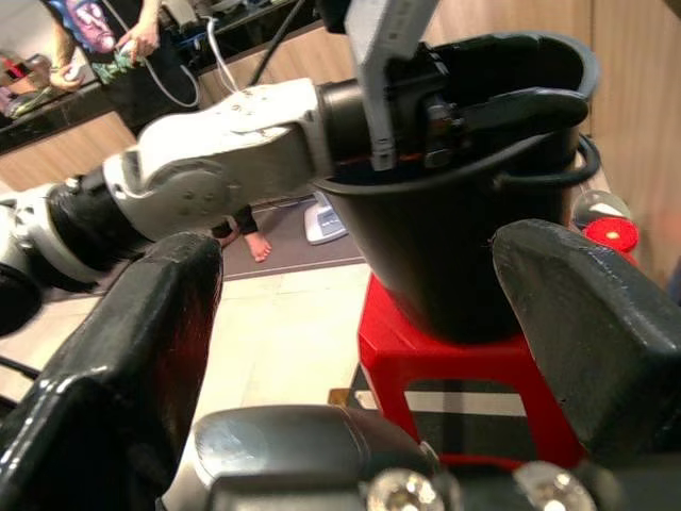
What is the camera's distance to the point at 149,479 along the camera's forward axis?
0.220 ft

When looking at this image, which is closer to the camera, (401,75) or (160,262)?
(160,262)

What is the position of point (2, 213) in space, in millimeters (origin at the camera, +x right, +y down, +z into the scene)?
(-185, -21, 235)

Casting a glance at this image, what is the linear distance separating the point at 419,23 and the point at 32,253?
0.228 m

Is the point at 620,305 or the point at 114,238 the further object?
the point at 114,238

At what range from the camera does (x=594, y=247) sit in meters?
0.075

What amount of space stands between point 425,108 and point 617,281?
0.151 metres

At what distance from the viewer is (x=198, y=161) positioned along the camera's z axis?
206mm

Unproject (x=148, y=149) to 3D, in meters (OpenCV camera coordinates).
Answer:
(-0.097, -0.051, 0.217)

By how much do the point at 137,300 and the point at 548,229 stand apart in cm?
7.6

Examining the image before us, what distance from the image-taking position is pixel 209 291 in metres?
0.086

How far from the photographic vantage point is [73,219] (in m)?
0.230

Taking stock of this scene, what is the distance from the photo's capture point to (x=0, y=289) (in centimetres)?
22.7

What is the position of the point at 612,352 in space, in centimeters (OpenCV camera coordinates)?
(4.1, 1.5, 6.4)

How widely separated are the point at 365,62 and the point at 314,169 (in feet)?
0.207

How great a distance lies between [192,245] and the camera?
8.2cm

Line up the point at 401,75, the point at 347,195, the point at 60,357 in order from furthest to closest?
1. the point at 347,195
2. the point at 401,75
3. the point at 60,357

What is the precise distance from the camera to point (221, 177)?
0.214m

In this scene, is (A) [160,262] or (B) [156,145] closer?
(A) [160,262]

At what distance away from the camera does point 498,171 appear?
289mm

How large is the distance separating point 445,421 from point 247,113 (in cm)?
86.6

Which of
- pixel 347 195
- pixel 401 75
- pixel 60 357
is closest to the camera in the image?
pixel 60 357

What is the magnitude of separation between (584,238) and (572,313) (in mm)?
16
